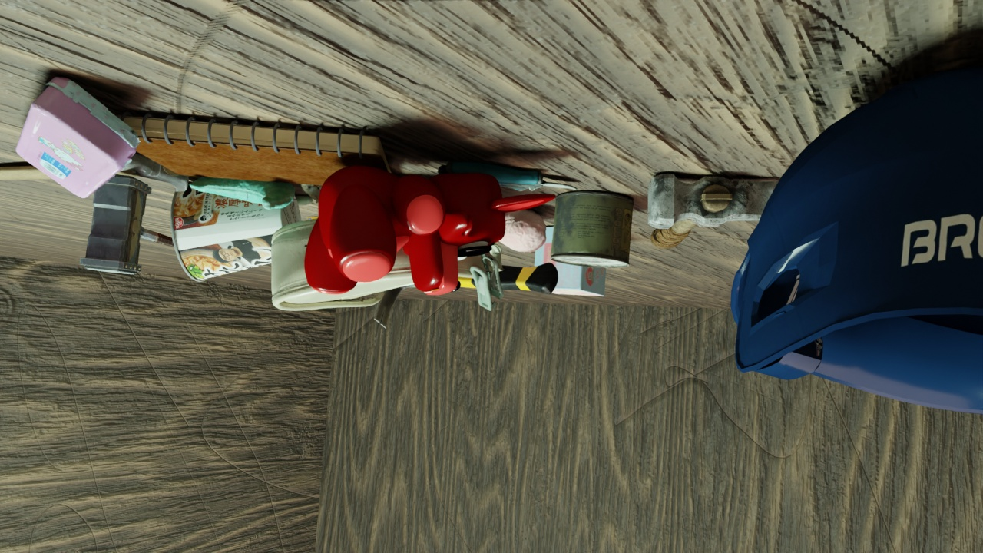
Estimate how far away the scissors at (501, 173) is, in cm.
70.7
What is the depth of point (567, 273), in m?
0.996
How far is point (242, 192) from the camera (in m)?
0.744
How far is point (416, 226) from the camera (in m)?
0.581
